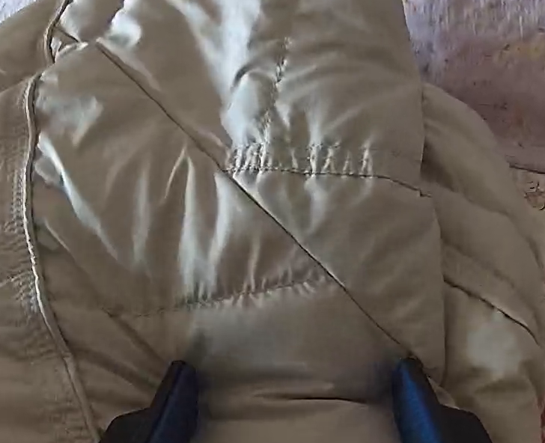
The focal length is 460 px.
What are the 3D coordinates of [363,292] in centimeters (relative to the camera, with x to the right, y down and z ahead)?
(2.2, 1.7, 11.0)

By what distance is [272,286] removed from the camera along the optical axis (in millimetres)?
111

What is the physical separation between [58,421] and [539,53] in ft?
0.942

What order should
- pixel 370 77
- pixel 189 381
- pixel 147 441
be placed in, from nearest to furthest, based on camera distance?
pixel 147 441, pixel 189 381, pixel 370 77

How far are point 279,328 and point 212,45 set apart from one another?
98 mm

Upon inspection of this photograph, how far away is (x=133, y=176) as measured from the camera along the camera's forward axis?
0.129m

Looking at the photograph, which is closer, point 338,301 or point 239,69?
point 338,301

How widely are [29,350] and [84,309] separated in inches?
0.77

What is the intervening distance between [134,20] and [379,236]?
0.416 ft

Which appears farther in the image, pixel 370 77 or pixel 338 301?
pixel 370 77

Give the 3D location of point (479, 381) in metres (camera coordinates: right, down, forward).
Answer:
(0.053, 0.040, 0.104)

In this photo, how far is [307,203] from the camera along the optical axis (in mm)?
116

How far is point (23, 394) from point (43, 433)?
0.039 feet

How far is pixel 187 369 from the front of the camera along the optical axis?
0.350ft

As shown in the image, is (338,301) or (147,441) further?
(338,301)

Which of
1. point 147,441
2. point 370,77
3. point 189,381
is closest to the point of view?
point 147,441

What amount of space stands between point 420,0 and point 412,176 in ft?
0.580

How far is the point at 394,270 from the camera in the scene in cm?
11.2

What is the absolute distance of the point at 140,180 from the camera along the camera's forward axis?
0.421 feet

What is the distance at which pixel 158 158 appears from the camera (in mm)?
132

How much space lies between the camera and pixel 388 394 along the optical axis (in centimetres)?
10.8

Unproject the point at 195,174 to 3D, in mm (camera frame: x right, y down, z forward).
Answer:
(-22, -13, 127)

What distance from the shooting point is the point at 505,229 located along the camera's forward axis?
12.8 centimetres
